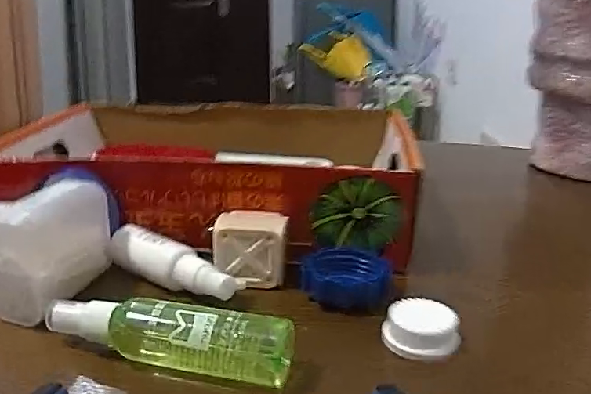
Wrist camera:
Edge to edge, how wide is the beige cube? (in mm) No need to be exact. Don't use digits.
Forty-four millimetres

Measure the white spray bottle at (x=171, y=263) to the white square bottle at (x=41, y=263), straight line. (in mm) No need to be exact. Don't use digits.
Seventy-seven millimetres

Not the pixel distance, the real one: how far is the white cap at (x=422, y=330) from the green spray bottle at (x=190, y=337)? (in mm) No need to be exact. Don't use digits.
One hundred seventeen millimetres

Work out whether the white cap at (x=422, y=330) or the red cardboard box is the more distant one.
The red cardboard box

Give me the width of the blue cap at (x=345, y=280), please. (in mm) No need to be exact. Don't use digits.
Fifty-five millimetres

